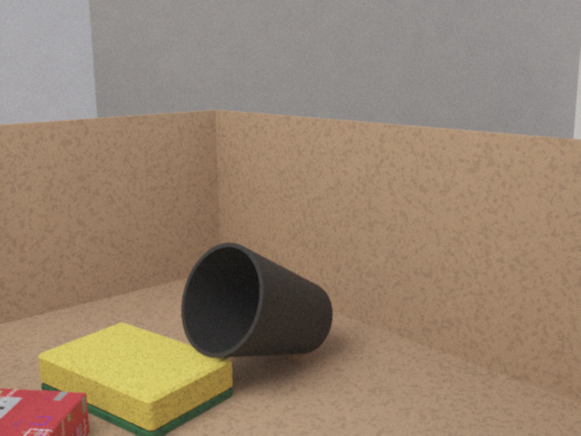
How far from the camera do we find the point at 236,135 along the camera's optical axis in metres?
0.681

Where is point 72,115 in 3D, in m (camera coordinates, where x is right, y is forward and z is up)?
(-0.504, 1.616, 0.236)

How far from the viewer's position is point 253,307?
1.714 ft

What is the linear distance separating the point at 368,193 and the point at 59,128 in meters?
0.270

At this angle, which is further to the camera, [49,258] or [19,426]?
[49,258]

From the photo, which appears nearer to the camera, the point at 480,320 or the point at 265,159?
the point at 480,320

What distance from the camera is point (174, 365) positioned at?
17.58 inches

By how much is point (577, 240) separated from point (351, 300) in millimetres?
212

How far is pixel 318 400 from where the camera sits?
1.493 ft

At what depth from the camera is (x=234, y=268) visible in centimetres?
49.7

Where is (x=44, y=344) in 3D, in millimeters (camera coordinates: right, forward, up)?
(-193, 550, -100)

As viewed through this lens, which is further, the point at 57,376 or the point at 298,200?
the point at 298,200

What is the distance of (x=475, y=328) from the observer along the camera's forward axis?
1.643 ft

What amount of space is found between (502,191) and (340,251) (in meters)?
0.169

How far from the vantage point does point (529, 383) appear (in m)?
0.474

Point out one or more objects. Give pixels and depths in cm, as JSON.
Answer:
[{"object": "sponge", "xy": [138, 378], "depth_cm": 42.9}, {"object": "cup", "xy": [234, 304], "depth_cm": 51.1}]

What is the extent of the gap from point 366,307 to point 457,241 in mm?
114

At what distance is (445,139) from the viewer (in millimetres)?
495
